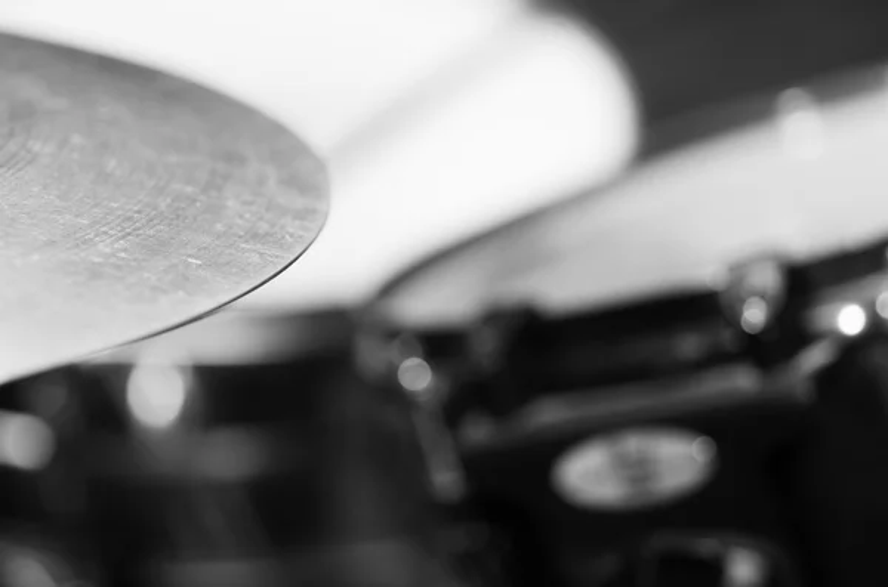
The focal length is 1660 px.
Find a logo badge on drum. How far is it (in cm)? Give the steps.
Position in the image: (634, 469)
Endpoints: (552, 481), (715, 456)
Apparent size = √((715 − 552)² + (481 − 456)²) = 165 px
Real size ≈ 7.2 cm
Depth = focal length × real size ÷ apparent size = 1660 × 7.2 ÷ 165 = 72.4 cm
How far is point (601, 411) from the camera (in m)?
0.72
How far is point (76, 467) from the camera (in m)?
0.97
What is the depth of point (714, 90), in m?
0.66
